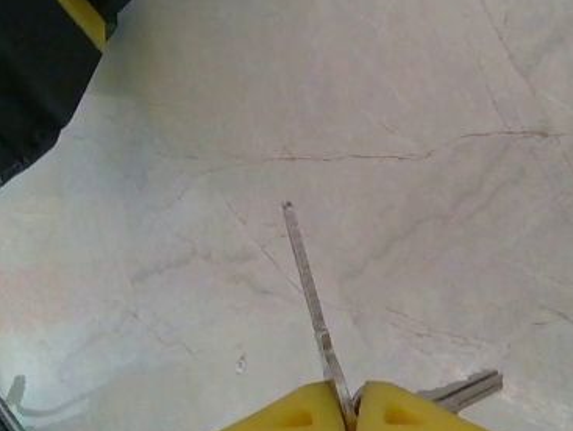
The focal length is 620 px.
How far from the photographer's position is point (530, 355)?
0.158 metres

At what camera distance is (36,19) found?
0.235 metres

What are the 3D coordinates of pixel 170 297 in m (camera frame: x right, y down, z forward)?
(-0.054, 0.038, 0.297)

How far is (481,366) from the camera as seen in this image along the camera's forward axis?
170 mm

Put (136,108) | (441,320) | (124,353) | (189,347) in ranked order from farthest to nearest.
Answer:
(124,353), (136,108), (189,347), (441,320)

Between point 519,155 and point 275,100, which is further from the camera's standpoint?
point 275,100

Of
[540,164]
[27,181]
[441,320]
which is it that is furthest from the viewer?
[27,181]

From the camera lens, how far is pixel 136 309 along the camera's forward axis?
32.4cm

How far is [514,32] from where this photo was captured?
0.152 m

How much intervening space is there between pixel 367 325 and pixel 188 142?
0.121 meters

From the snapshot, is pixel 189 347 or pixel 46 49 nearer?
pixel 46 49

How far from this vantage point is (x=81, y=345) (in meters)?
0.381

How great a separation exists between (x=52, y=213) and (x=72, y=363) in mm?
94

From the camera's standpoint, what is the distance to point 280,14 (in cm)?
22.1

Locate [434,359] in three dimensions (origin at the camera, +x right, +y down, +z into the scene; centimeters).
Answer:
(4.5, 4.3, 18.2)

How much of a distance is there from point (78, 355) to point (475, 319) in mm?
285

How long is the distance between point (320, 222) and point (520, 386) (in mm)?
85

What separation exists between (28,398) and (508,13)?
1.421 feet

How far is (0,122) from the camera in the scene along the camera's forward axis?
0.229 m

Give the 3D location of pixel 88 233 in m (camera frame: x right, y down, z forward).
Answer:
(-0.112, 0.010, 0.361)

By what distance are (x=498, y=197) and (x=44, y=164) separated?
1.060ft

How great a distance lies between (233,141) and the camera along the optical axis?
24.8cm

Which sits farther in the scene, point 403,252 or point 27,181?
point 27,181
